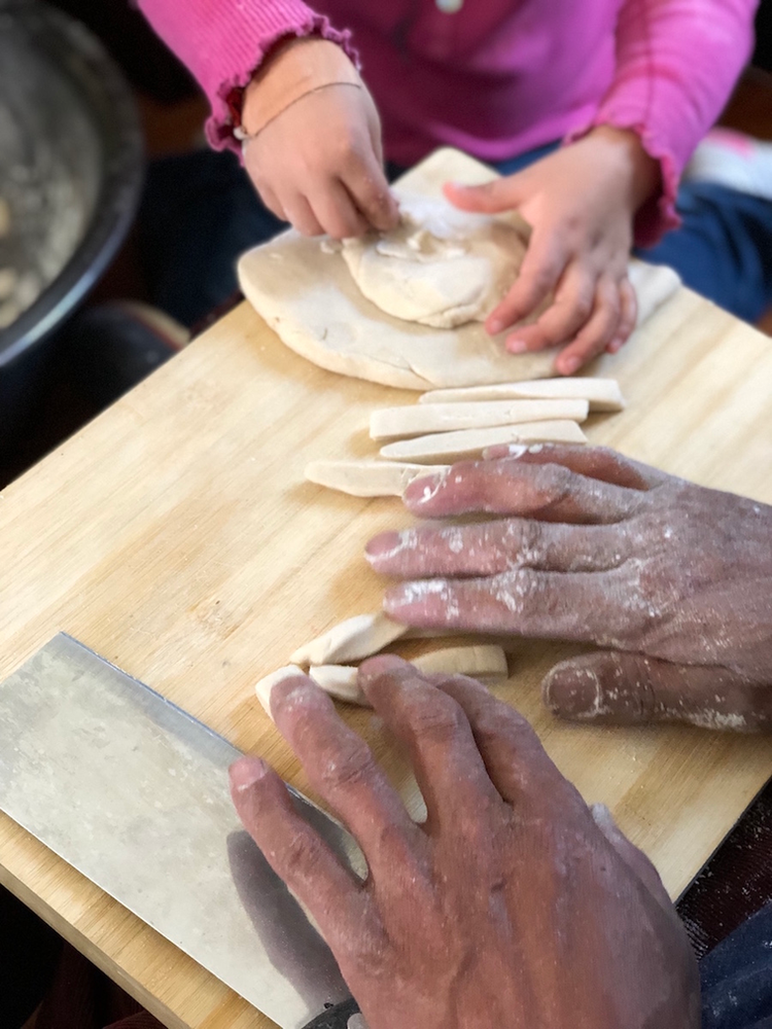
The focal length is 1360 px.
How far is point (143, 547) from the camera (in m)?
0.618
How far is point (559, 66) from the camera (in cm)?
83.9
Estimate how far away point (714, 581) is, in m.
0.585
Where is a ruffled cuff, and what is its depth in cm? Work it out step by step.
Position in the image: (246, 70)
Opposite edges: (205, 126), (326, 19)
Size in the image = √((326 - 205)² + (126 - 19)²) = 162 px
Physical size ≈ 7.9 cm
Distance from the camera = focal length · physical size / size in the image = 1360 · 7.9 / 162 = 66.3 cm
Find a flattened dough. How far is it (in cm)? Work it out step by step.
Position in the image: (381, 336)
Opposite edges: (248, 299), (643, 321)
Size in the image = √((643 - 248)² + (321 - 299)²) = 396 px
Physical size ≈ 19.9 cm
Distance from the camera = focal length · physical size / size in the image = 1360 · 19.9 / 396 = 68.3 cm
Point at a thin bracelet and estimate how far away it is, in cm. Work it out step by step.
Position in the image: (278, 114)
Opposite edges: (236, 138), (360, 82)
Size in the image = √((360 - 236)² + (138 - 82)²) = 136 px
Physical size ≈ 6.8 cm
Distance from the camera = focal length · physical size / size in the image = 1360 · 6.8 / 136 = 68.0 cm
